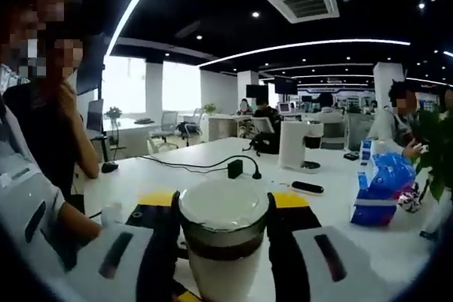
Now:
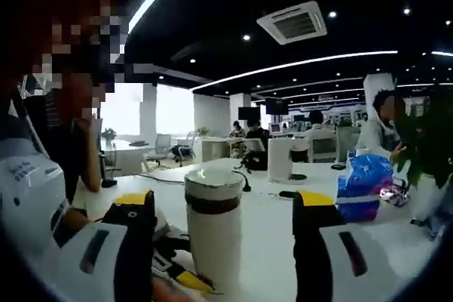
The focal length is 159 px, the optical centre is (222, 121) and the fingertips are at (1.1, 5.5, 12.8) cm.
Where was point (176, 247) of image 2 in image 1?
[178, 255]
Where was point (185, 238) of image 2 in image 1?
[186, 247]
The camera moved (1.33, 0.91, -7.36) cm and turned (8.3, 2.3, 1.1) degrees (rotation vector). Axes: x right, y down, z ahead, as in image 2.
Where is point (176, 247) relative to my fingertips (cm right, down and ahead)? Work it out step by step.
In image 1: (178, 255)
Lens distortion: too large to triangulate
Depth ~ 21.3 cm
Right of the camera ~ -8.2 cm
Down from the camera ~ 22.7 cm
Offset = (right, down, depth) - fingertips = (-8.2, 22.7, 21.3) - (1.1, 5.5, 12.8) = (-9.3, 17.2, 8.5) cm
Between the fingers? no
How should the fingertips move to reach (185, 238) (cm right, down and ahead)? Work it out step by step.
In image 1: (186, 247)
Lens distortion: too large to triangulate
Depth ~ 22.2 cm
Right of the camera ~ -6.5 cm
Down from the camera ~ 20.7 cm
Offset = (right, down, depth) - fingertips = (-6.5, 20.7, 22.2) - (1.1, 5.5, 12.8) = (-7.6, 15.2, 9.4) cm
Between the fingers? no
